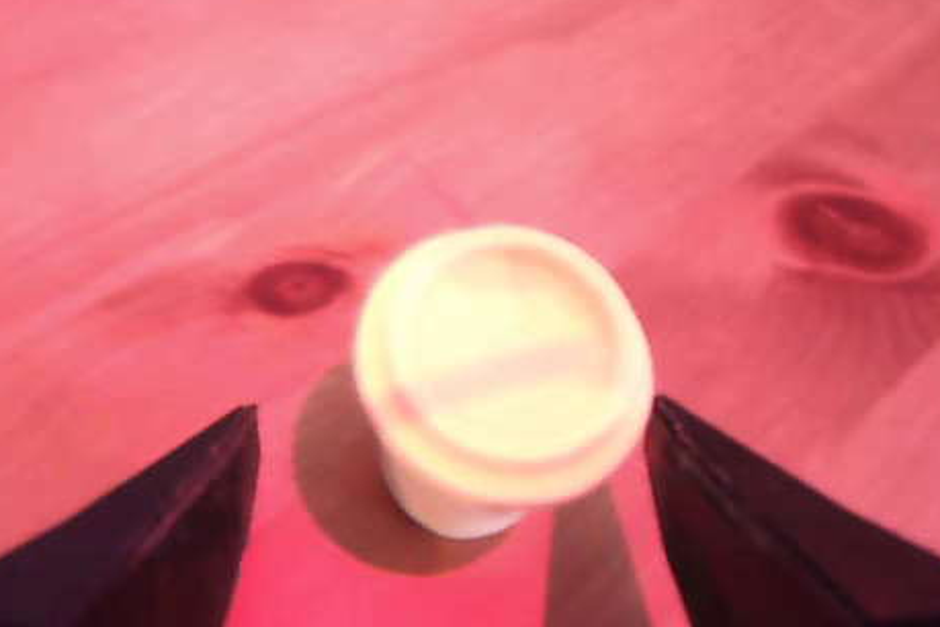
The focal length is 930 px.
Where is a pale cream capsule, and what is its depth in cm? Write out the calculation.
Position in the image: (502, 359)
Edge pixels: (457, 232), (547, 504)
Size in pixels = sqrt((547 - 457)^2 + (504 - 232)^2) = 287 px
Physical size: about 3.4 cm
Depth = focal length * physical size / size in pixels = 930 * 3.4 / 287 = 11.0 cm
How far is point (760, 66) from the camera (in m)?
0.201
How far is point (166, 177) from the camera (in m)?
0.166
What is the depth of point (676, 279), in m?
0.167
